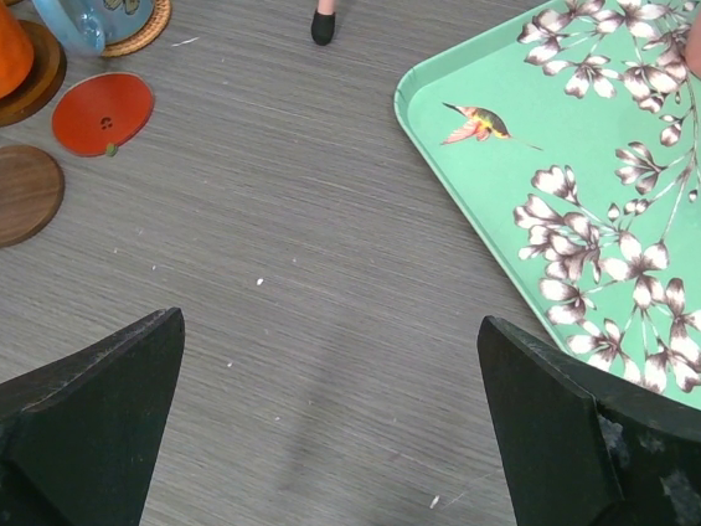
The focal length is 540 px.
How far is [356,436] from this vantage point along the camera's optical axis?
34.4 cm

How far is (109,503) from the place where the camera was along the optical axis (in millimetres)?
102

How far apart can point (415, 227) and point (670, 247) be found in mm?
179

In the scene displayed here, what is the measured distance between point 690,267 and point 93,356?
1.292ft

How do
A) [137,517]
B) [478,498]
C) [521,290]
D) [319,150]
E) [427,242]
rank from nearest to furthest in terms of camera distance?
[137,517] < [478,498] < [521,290] < [427,242] < [319,150]

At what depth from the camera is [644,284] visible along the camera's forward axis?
0.371 meters

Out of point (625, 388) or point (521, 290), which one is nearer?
point (625, 388)

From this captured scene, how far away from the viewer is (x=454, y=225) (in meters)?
0.397

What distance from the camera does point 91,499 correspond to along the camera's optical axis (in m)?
0.095

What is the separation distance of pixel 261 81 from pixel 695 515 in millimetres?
445

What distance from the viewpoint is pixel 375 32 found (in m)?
0.467

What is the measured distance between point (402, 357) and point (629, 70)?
0.302 metres

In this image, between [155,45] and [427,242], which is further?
[155,45]

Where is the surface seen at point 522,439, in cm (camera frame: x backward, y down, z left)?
(-11.5, 3.8, -3.7)

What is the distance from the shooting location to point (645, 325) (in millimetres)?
361

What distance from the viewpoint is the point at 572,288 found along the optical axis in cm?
37.2

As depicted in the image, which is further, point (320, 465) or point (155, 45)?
point (155, 45)

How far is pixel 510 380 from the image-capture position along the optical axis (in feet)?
0.407

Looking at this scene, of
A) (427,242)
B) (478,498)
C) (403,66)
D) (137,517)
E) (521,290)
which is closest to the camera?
(137,517)

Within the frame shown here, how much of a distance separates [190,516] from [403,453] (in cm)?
13.9

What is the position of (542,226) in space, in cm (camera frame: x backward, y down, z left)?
(-39.0, -2.6, -13.8)

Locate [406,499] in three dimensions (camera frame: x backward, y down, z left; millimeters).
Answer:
(-329, 146, -34)
